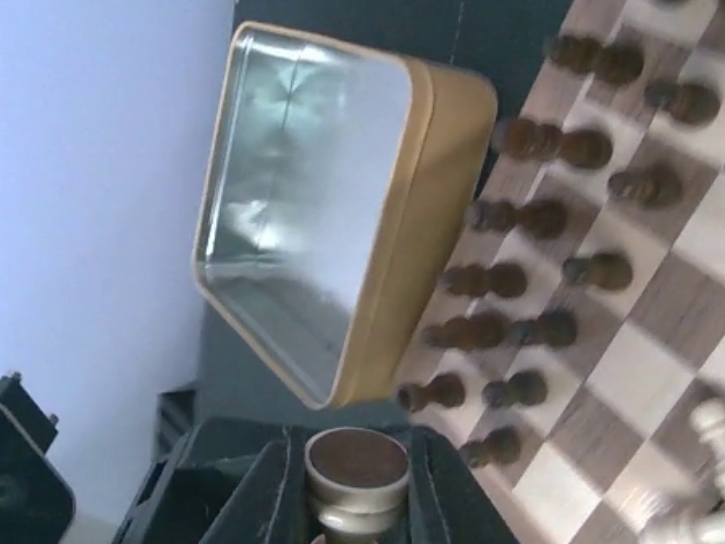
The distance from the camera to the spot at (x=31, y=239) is 52.8 cm.
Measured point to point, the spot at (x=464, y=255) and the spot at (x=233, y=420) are 14.5 cm apart.
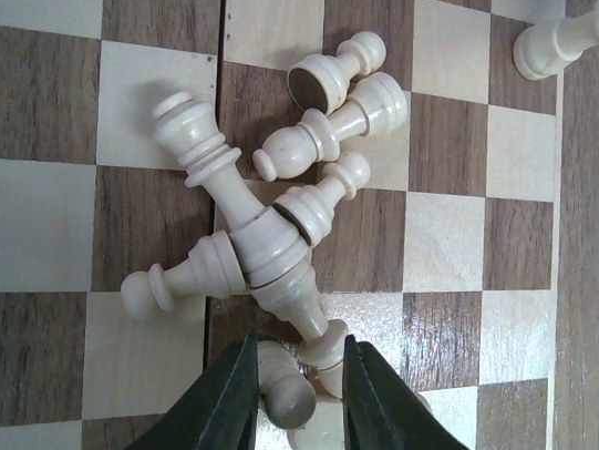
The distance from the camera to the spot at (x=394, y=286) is 13.1 cm.
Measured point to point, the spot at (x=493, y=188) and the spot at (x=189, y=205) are 9.7 cm apart.
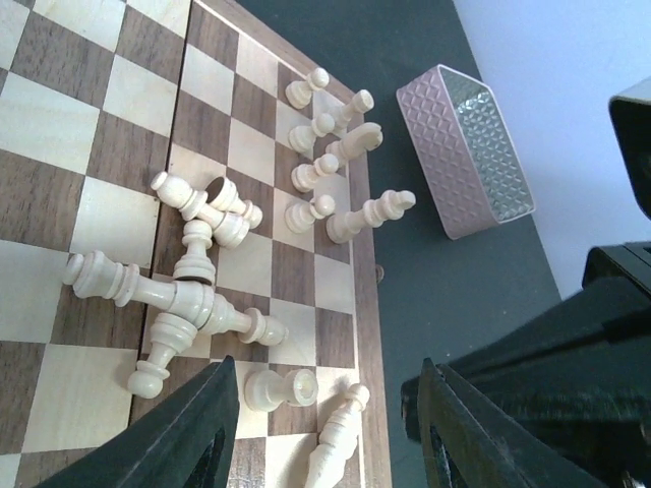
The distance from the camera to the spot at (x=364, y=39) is 40.5 cm.
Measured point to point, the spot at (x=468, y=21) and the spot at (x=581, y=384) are 81.2 cm apart.
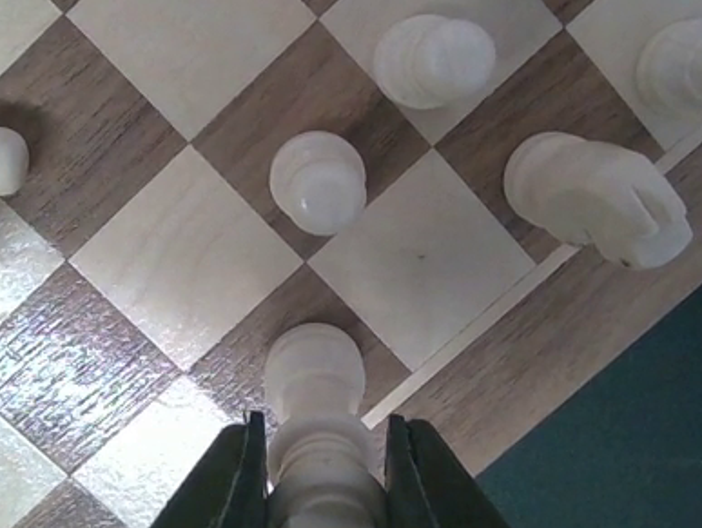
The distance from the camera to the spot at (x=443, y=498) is 7.0 cm.
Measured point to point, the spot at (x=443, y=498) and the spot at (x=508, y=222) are 7.0 cm apart.
